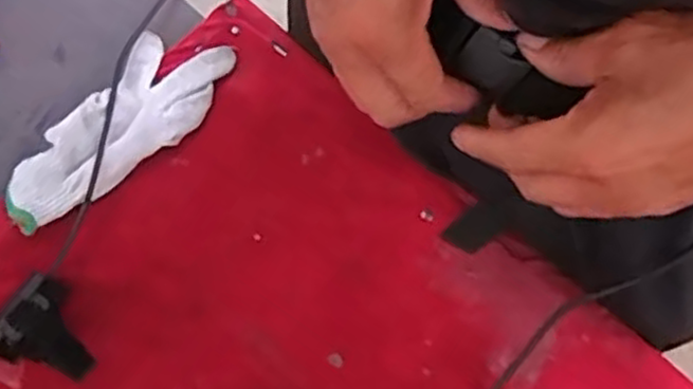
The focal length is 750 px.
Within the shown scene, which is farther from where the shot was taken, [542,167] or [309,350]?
[309,350]

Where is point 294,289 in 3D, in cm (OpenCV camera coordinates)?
(-4.4, 7.6, 62.5)

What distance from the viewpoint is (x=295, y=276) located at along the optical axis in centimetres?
62.7

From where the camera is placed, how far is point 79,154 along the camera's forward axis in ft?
2.039

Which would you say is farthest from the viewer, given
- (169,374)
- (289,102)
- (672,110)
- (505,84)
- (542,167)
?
(289,102)

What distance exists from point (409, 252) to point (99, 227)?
258 mm

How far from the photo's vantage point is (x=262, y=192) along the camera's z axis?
0.647m

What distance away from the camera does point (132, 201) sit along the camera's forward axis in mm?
630

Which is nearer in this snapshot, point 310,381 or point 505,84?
point 505,84

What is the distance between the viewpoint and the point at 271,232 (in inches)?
25.06

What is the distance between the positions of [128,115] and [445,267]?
0.303m

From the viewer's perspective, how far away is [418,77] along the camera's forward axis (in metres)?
0.365

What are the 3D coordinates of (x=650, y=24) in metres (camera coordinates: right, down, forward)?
(0.126, -0.072, 0.321)

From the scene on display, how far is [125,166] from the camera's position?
624 mm

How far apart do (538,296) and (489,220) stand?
139 mm

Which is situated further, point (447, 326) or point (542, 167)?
point (447, 326)

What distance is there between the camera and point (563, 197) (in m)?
0.358

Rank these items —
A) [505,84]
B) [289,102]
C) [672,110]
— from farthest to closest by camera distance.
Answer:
1. [289,102]
2. [505,84]
3. [672,110]

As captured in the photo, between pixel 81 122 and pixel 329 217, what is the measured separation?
22.6cm

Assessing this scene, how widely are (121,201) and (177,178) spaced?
0.051 meters

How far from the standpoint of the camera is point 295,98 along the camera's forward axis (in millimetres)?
669

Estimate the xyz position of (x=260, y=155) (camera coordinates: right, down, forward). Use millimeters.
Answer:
(-76, -34, 654)

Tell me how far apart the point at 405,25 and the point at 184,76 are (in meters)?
0.353
